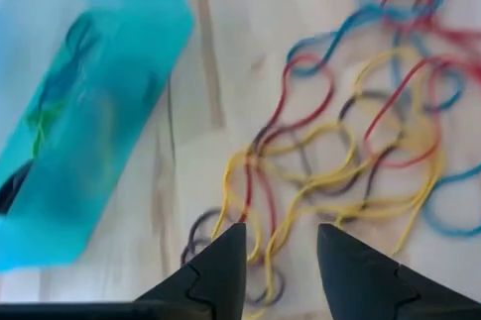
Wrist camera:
Q: How far should the hand move laterally to line up with the mint-green bin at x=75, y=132 in cm? Format: JSON Use signs: + is right.
A: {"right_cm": -12.6}
Q: how far till the fingertips are even with the mint-green bin
I need it in cm. Format: JSON
A: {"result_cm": 10.8}
